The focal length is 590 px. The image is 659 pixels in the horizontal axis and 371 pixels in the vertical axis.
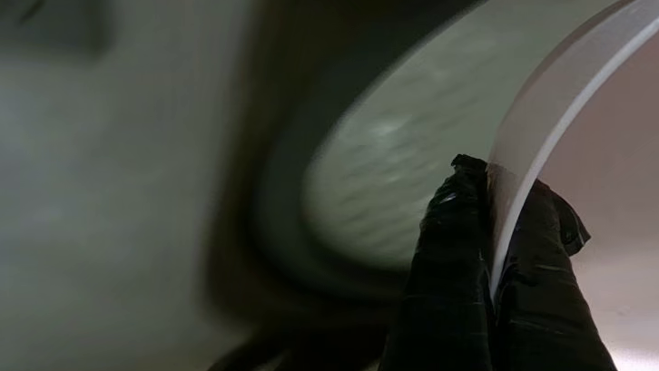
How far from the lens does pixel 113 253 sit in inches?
14.42

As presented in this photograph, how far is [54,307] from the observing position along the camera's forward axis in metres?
0.380

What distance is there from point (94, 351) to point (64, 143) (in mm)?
143

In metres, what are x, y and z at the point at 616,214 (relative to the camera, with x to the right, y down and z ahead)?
(0.083, 0.008, 0.160)

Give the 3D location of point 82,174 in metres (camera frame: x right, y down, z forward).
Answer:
(-0.129, -0.005, 0.340)

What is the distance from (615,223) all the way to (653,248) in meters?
0.016

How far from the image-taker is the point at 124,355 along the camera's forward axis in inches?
15.55

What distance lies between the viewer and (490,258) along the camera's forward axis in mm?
103

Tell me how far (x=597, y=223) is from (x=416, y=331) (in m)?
0.099

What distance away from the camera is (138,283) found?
37.0cm

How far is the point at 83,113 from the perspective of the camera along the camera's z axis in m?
0.316

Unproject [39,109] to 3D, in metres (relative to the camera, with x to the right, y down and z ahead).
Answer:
(-0.138, -0.036, 0.315)

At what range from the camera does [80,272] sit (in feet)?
1.218

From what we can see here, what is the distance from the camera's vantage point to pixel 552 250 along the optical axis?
10.1 centimetres

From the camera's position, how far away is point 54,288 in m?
0.374
